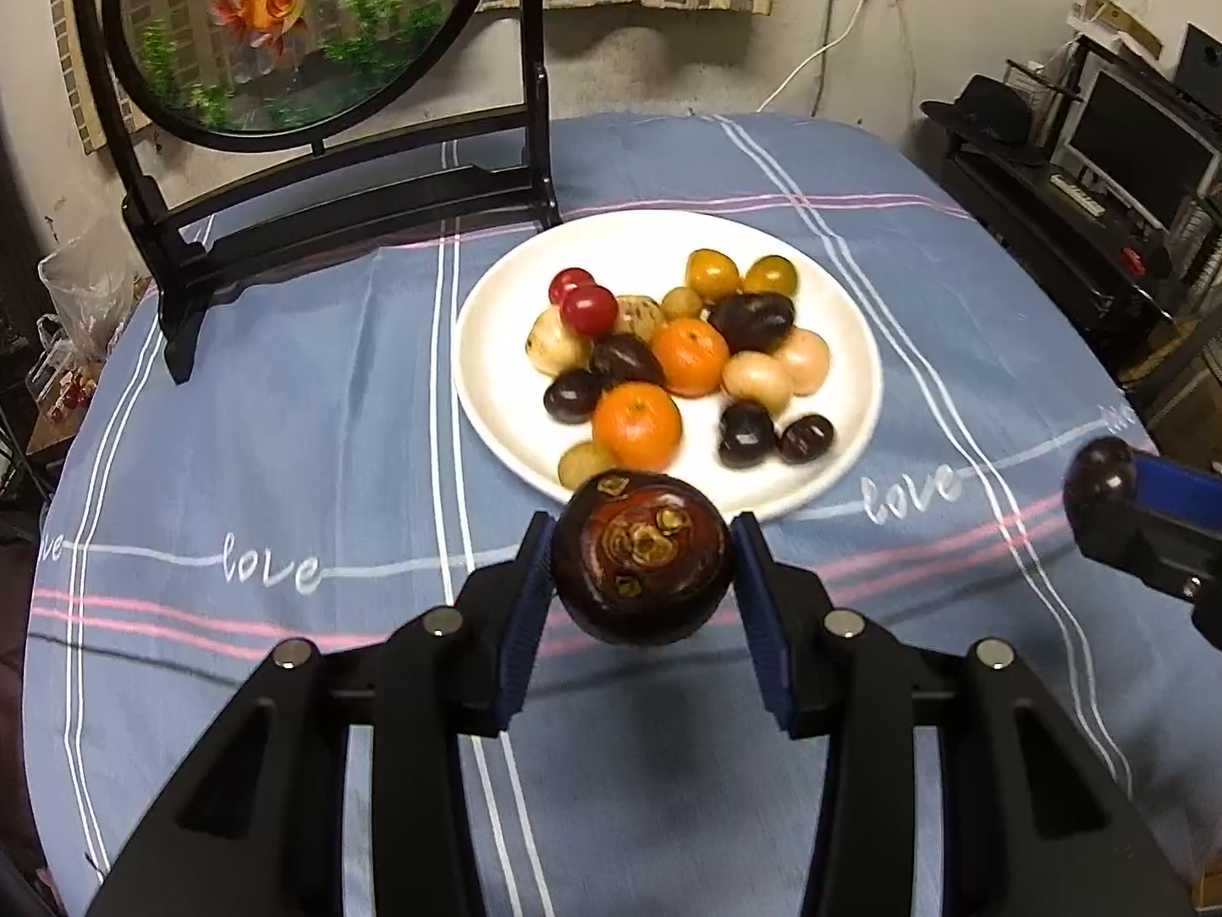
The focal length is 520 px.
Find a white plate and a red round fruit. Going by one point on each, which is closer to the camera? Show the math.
White plate: pixel (634, 252), depth ≈ 37.2 cm
Red round fruit: pixel (587, 310), depth ≈ 26.9 cm
Depths: 26.9 < 37.2
Answer: red round fruit
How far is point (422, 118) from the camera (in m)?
0.88
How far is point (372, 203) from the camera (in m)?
0.35
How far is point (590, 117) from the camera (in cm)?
54.3
